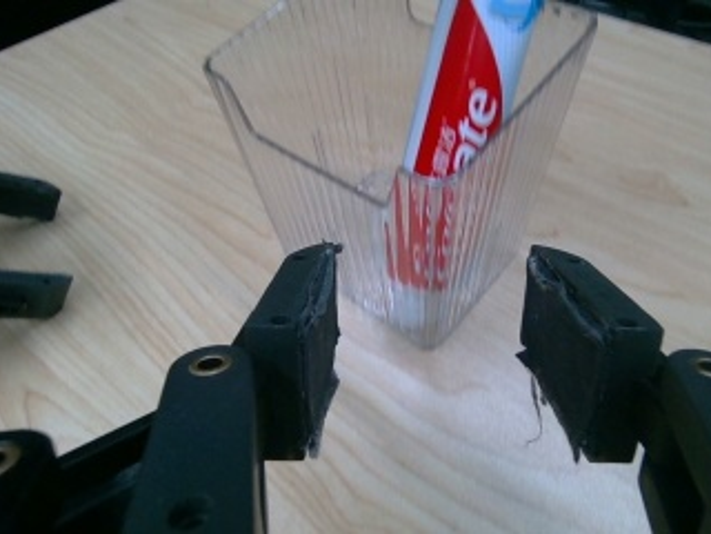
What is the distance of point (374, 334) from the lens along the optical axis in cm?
22.3

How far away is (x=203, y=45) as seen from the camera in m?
0.404

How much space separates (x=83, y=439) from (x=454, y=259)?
17.0 centimetres

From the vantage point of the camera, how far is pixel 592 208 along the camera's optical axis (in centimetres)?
25.5

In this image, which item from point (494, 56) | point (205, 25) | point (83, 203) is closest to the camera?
point (494, 56)

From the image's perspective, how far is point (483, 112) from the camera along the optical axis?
0.156 m

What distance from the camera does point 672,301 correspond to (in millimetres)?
215

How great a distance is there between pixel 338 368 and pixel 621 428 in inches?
5.89

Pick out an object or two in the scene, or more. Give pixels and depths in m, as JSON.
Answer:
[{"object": "cup", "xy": [367, 167], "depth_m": 0.281}, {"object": "red-and-white tube", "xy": [458, 105], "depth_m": 0.157}]

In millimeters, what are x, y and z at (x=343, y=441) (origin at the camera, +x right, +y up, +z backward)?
(-5, -70, -194)

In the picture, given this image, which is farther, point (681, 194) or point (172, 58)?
point (172, 58)

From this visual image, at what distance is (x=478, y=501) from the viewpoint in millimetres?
175

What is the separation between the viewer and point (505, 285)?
230 millimetres

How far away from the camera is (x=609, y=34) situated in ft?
1.190

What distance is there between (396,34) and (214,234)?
14.1 centimetres

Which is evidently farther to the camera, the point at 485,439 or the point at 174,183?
the point at 174,183

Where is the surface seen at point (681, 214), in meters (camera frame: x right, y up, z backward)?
(0.175, 0.028, -0.246)

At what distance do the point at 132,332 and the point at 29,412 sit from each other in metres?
0.051
